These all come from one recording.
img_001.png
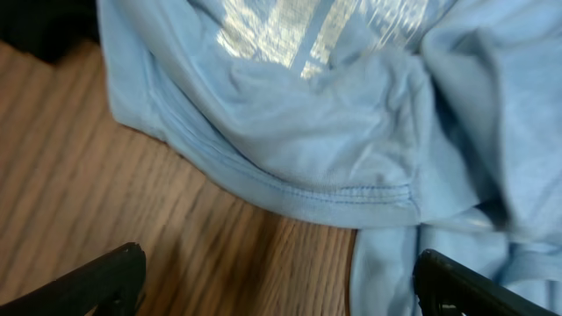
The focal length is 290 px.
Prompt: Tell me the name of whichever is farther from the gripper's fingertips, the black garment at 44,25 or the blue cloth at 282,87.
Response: black garment

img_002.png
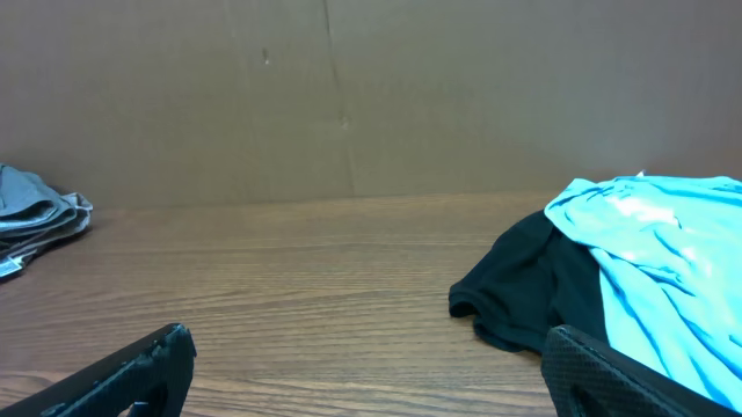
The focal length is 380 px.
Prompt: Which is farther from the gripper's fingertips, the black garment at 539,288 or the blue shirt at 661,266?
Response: blue shirt

